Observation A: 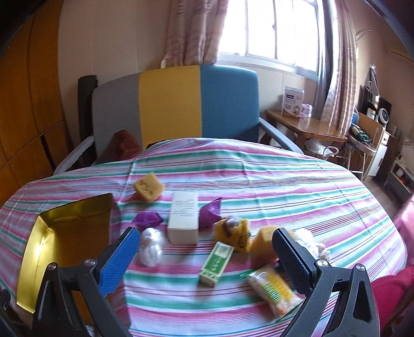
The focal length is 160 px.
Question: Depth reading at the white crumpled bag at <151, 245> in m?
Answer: about 0.237m

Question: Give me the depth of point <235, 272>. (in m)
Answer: about 0.240m

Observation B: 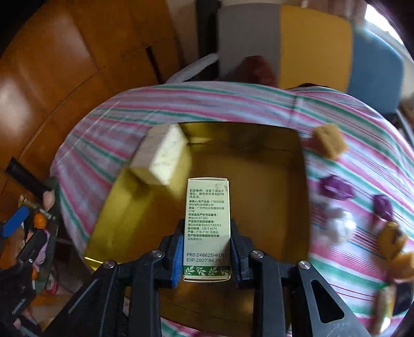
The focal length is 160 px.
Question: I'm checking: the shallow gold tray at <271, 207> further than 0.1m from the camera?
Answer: yes

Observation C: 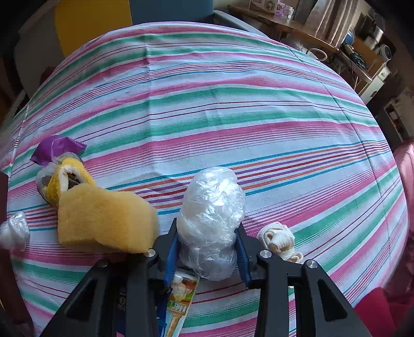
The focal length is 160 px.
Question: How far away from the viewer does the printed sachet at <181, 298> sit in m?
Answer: about 0.082m

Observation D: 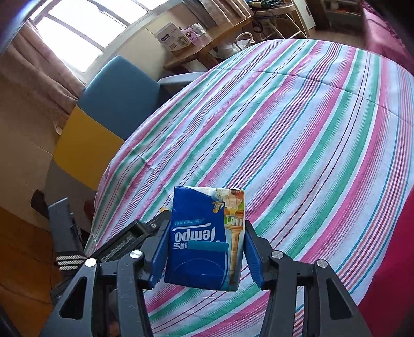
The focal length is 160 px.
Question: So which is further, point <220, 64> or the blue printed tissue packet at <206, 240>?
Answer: point <220, 64>

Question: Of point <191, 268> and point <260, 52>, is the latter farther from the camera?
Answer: yes

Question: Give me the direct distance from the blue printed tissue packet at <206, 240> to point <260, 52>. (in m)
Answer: about 0.484m

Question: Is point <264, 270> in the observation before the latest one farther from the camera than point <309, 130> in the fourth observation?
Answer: no

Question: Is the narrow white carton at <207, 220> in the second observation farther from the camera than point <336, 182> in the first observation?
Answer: no

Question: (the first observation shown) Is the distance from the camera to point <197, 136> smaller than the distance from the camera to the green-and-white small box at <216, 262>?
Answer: no

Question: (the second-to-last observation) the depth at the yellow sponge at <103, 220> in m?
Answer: about 0.061m

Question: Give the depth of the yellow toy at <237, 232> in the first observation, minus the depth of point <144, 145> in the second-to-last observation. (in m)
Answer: 0.111m

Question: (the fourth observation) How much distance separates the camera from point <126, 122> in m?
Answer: about 0.772m

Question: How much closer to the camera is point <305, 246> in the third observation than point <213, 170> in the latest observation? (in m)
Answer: 0.131m

